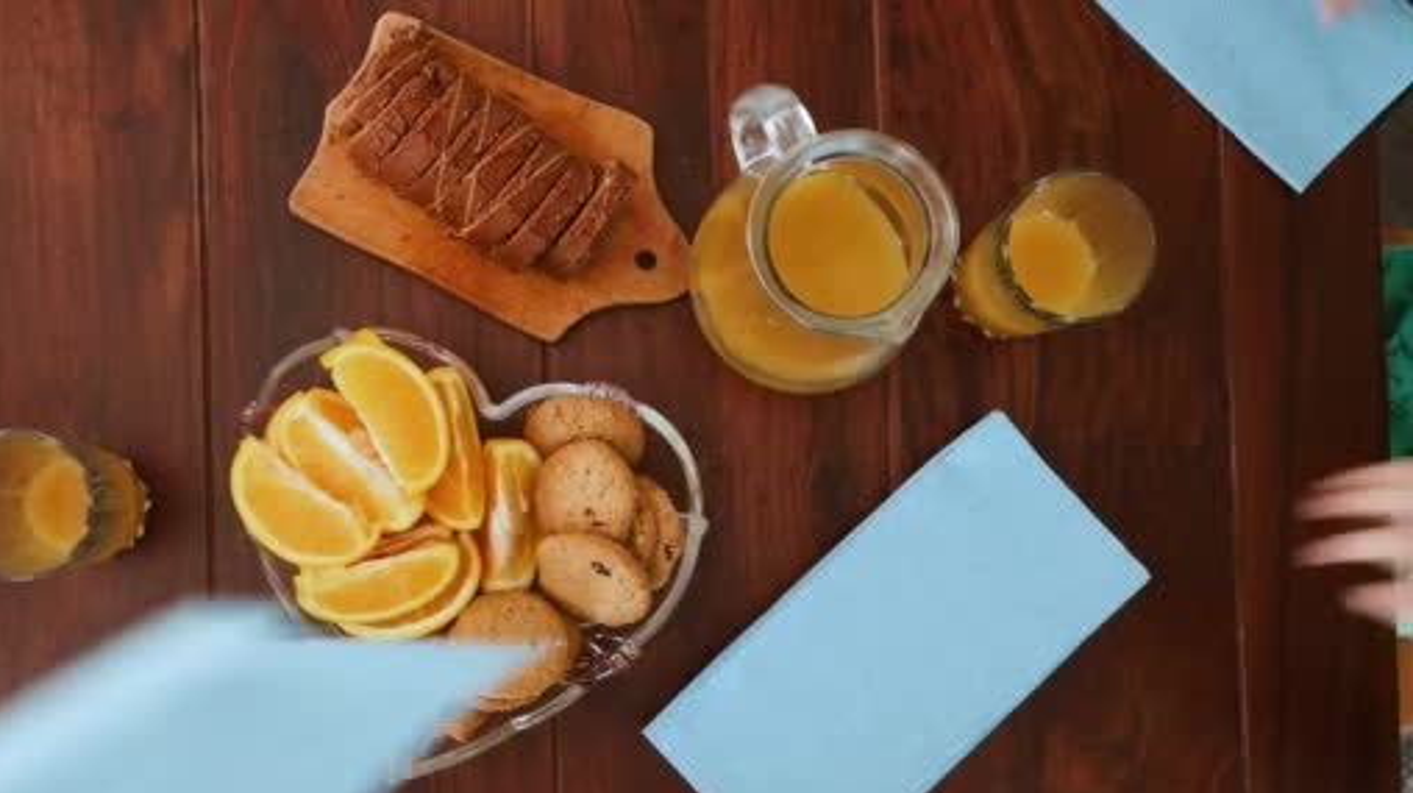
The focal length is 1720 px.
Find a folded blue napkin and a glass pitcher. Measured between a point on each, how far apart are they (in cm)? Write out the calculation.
Folded blue napkin: pixel (897, 655), depth ≈ 103.9 cm
Glass pitcher: pixel (819, 249), depth ≈ 95.6 cm
Offset across the image ≈ 24.2 cm
Depth offset = 103.9 - 95.6 = 8.3 cm
Total distance = √(offset across the image² + depth offset²) = √(24.2² + 8.3²) = 25.6 cm
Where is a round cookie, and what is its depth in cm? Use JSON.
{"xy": [521, 633], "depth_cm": 94.4}
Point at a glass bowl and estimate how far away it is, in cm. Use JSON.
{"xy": [504, 424], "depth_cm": 101.5}
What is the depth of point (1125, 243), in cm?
101.7
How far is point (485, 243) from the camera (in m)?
1.017
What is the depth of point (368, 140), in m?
0.992
